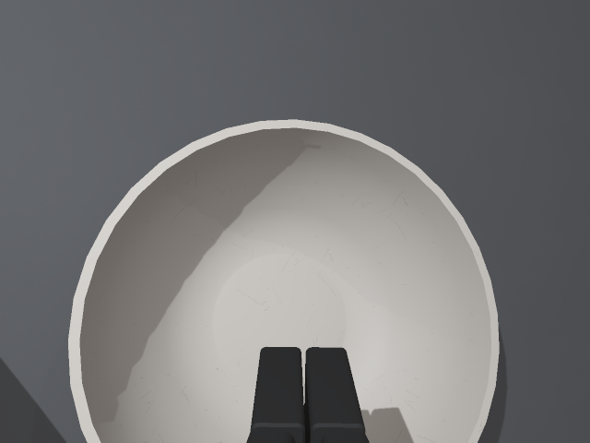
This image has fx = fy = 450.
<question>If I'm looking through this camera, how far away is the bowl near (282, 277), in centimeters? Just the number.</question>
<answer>18.3</answer>
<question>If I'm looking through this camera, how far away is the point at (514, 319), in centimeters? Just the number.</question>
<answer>20.6</answer>
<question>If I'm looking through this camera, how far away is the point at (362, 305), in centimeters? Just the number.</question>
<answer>18.7</answer>
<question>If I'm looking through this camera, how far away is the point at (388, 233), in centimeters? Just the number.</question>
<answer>17.9</answer>
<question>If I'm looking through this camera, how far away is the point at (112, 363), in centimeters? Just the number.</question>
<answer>14.0</answer>
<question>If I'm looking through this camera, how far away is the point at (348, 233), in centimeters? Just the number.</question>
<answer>18.5</answer>
